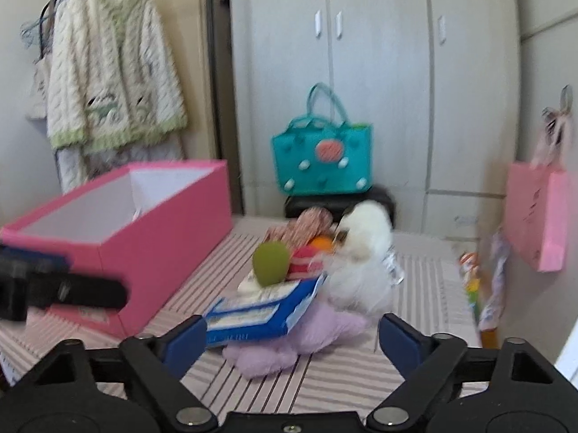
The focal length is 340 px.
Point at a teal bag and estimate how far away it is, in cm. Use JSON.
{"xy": [319, 157], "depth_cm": 97.2}
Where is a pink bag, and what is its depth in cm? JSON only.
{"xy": [538, 186], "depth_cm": 72.8}
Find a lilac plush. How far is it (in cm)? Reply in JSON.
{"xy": [322, 325], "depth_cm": 27.9}
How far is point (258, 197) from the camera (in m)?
1.29
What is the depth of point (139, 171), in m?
0.53
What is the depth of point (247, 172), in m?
1.25
